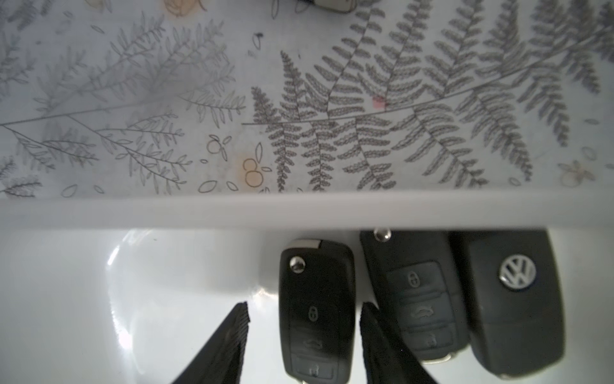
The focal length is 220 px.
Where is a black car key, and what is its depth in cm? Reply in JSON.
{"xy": [316, 266], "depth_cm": 9.0}
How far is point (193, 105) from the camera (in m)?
0.104
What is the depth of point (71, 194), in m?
0.119
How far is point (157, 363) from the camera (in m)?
0.127
